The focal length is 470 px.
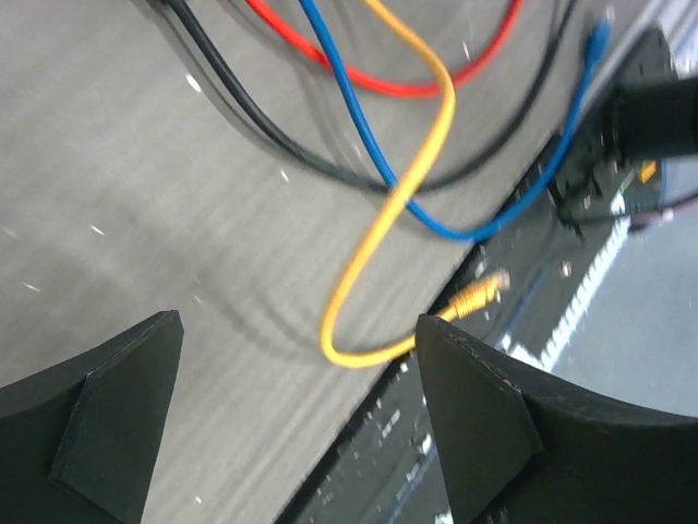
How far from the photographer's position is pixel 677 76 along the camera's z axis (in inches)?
14.63

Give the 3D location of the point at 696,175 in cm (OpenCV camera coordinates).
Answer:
(35.2, -8.8, 51.1)

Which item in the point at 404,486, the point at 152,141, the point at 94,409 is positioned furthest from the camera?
the point at 404,486

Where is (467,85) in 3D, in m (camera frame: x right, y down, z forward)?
(0.077, -0.115, 0.317)

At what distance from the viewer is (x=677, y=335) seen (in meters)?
0.51

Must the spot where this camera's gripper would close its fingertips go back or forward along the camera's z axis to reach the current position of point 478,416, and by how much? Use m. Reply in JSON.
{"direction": "back", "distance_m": 0.051}

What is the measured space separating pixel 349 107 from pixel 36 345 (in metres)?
0.18

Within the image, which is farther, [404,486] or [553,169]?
[553,169]

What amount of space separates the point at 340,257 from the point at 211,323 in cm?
8.2

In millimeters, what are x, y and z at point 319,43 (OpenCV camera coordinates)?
(-16, -117, 250)

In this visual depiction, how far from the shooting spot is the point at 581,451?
0.06 meters

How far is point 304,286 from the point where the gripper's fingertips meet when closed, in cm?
10.8

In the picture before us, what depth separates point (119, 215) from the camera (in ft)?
0.65

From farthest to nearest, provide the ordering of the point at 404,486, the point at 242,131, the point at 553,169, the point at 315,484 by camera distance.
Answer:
the point at 553,169 > the point at 404,486 > the point at 315,484 > the point at 242,131

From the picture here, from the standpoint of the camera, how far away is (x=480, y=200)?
1.090 feet

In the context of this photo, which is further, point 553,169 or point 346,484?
point 553,169

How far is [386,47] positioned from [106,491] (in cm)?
26.3

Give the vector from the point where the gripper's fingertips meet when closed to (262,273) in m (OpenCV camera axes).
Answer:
(-0.028, -0.013, 0.093)

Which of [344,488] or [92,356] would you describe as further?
[344,488]

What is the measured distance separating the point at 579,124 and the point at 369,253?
0.748 feet

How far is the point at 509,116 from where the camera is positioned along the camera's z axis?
1.128 ft

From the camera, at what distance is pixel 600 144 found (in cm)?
39.3

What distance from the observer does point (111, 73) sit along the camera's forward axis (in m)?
0.19

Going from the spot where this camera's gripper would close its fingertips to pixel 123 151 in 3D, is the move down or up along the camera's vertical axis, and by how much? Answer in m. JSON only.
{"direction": "up", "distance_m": 0.067}

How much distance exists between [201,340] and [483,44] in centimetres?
26.4

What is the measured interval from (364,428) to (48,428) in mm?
236

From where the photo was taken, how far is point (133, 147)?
0.20 metres
